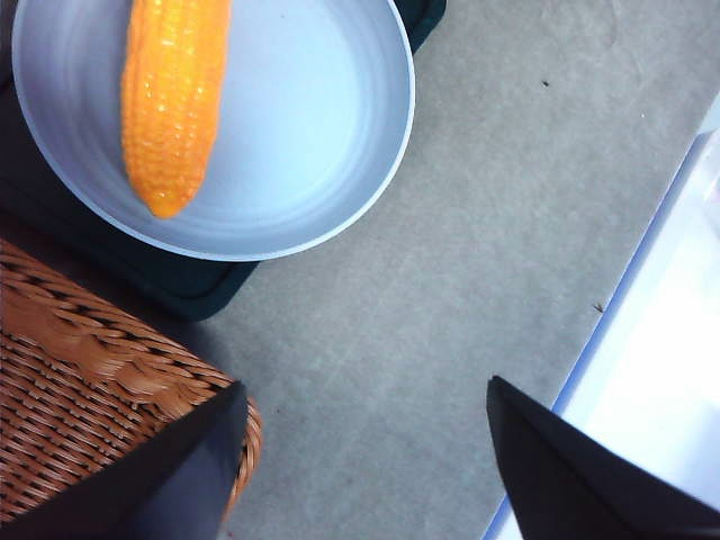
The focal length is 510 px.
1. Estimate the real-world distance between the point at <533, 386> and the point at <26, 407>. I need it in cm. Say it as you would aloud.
thirty centimetres
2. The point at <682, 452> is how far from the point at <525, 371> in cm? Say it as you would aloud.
fifteen centimetres
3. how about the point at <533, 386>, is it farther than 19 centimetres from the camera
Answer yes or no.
yes
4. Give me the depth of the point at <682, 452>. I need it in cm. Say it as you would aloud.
thirty-eight centimetres
